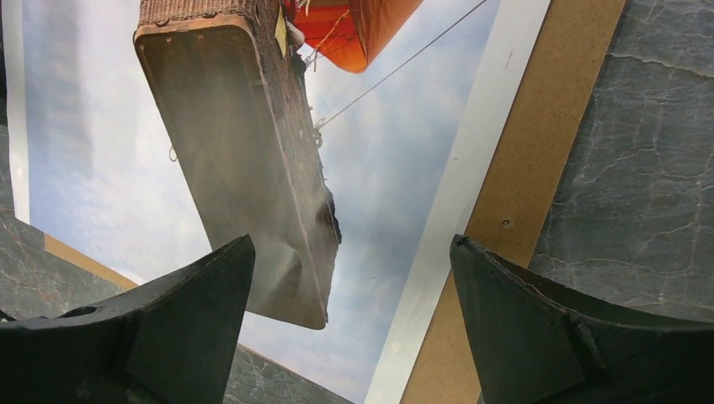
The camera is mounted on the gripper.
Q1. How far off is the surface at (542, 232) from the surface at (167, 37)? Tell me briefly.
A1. distance from the surface at (167, 37) to the surface at (542, 232) is roughly 14.9 centimetres

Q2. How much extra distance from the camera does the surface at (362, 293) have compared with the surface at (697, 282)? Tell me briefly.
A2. The surface at (362, 293) sits deeper in the scene than the surface at (697, 282), by 4.7 centimetres.

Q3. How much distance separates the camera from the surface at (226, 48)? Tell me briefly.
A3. In this image, the depth of the surface at (226, 48) is roughly 10.7 centimetres.

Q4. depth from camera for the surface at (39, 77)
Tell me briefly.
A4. The depth of the surface at (39, 77) is 22.8 centimetres.

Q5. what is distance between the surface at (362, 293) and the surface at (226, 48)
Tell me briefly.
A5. The surface at (362, 293) and the surface at (226, 48) are 12.0 centimetres apart.

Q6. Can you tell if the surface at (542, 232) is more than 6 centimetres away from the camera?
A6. Yes.

